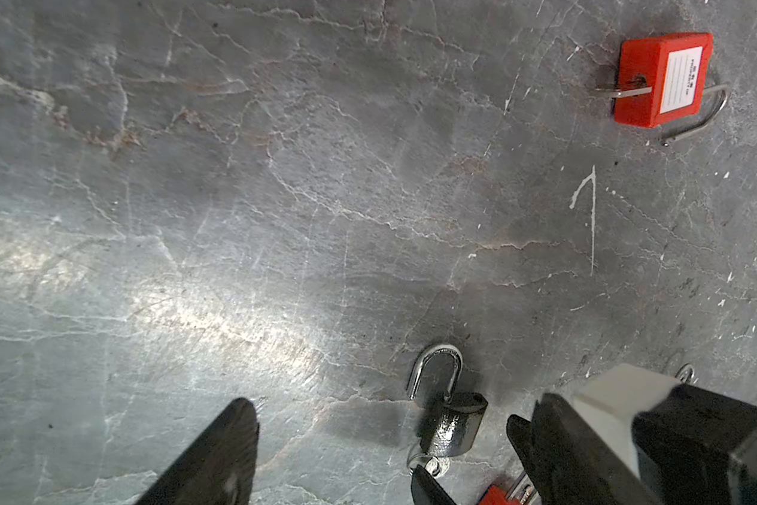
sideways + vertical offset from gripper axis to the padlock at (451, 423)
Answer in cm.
3 centimeters to the right, then 11 centimeters down
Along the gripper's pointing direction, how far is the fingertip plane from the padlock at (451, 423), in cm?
roughly 8 centimeters
